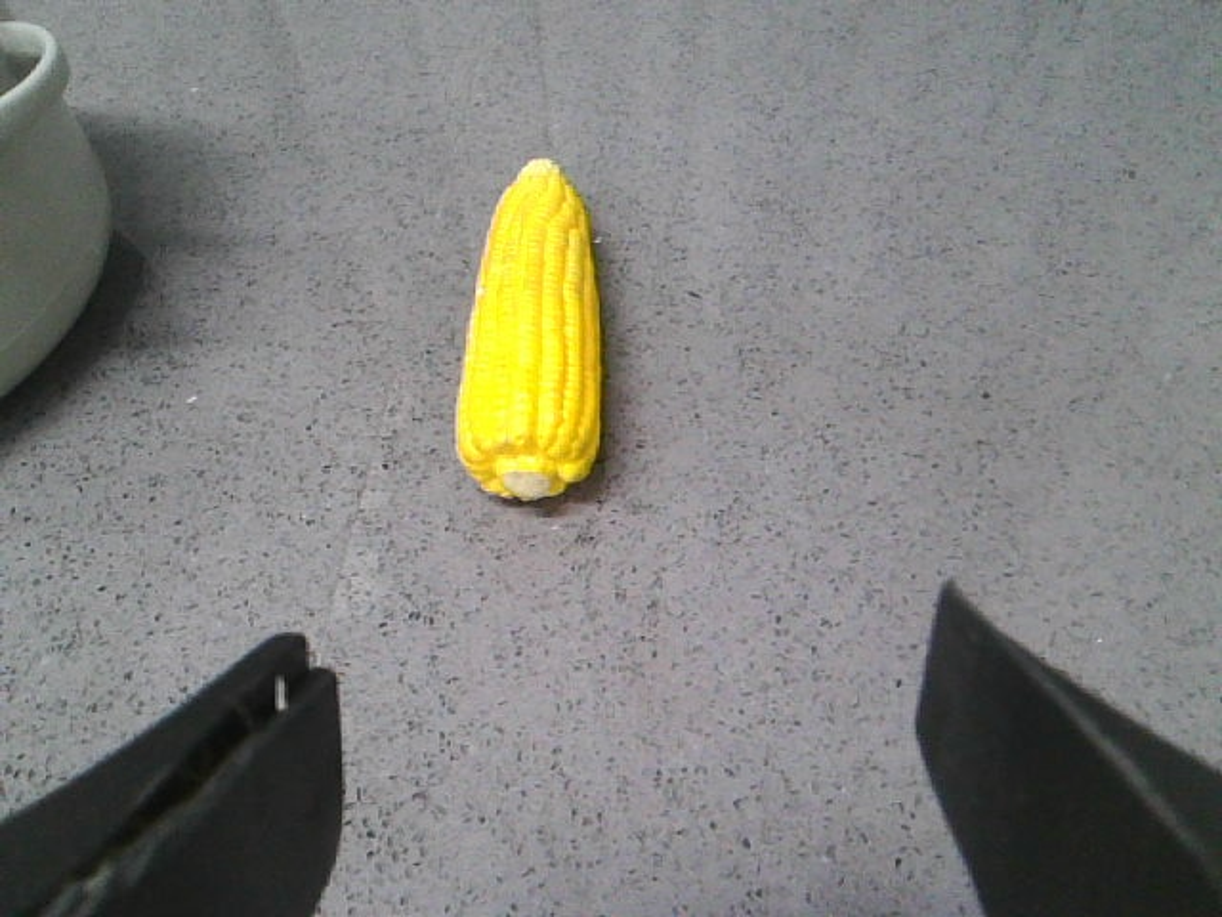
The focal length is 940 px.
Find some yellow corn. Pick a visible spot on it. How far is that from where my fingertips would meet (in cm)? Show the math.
Where the fingertips would meet: pixel (629, 694), depth ≈ 11.7 cm
Yellow corn: pixel (531, 367), depth ≈ 32.7 cm
Ahead = object depth − fingertip depth = 32.7 − 11.7 = 21.0 cm
Right of the fingertips ≈ -2.8 cm
Down from the fingertips ≈ -5.6 cm
Total distance = √(ahead² + right² + down²) = √(21.0² + (-2.8)² + (-5.6)²) = 21.9 cm
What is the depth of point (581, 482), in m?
0.352
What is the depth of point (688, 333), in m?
0.401
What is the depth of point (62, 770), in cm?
28.8
